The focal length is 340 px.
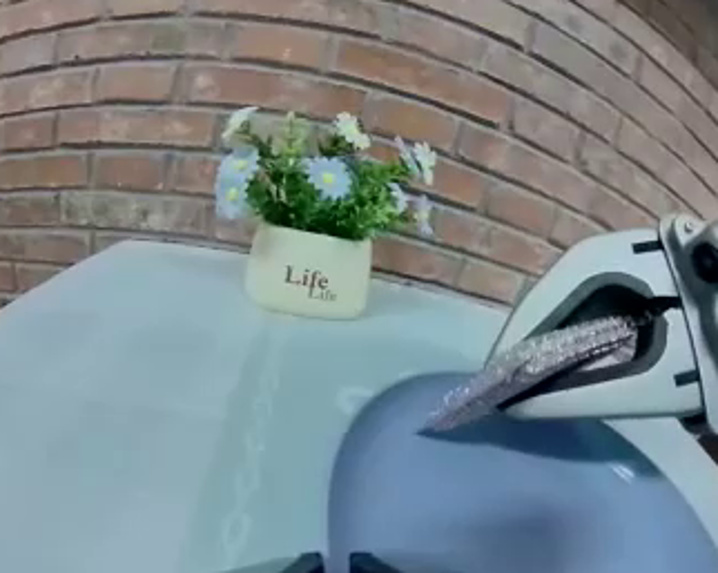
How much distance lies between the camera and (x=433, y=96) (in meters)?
0.437

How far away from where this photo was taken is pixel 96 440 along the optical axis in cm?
12.6

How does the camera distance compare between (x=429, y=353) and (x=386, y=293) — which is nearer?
(x=429, y=353)

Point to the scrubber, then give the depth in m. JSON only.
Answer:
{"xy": [538, 368], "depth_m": 0.131}

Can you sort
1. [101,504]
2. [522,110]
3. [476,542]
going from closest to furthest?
[101,504] < [476,542] < [522,110]

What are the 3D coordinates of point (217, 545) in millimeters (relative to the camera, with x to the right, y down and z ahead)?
(-55, 97, 97)

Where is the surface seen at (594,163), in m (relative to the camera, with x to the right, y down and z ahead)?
(0.354, -0.207, 0.483)

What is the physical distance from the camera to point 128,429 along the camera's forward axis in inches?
5.48

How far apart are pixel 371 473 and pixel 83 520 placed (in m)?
0.130

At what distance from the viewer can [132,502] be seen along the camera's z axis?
102 millimetres

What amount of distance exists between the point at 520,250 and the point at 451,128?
0.207 metres

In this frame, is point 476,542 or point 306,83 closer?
point 476,542

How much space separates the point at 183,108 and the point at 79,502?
45.9 cm

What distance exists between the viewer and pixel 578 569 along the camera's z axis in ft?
0.379

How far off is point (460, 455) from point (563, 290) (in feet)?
0.340

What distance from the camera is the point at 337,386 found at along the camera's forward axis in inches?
8.73

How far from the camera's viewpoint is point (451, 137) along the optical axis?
45.6cm

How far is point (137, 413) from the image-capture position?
15.1 cm
